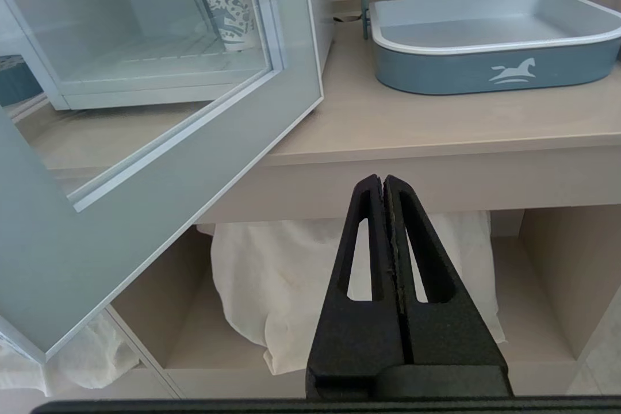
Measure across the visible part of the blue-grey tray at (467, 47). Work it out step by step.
Actual size ≈ 31.5 cm
Edges: (372, 47), (620, 47)
Size in the image = 620 - 372 = 248 px
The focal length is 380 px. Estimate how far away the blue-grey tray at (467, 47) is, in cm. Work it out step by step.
Distance = focal length × actual size / size in the image = 380 × 31.5 / 248 = 48.3 cm
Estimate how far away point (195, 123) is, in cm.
30.5
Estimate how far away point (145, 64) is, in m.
0.520
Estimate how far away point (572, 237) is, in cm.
69.4
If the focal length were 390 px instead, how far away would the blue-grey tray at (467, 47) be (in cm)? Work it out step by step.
Distance = focal length × actual size / size in the image = 390 × 31.5 / 248 = 49.5 cm
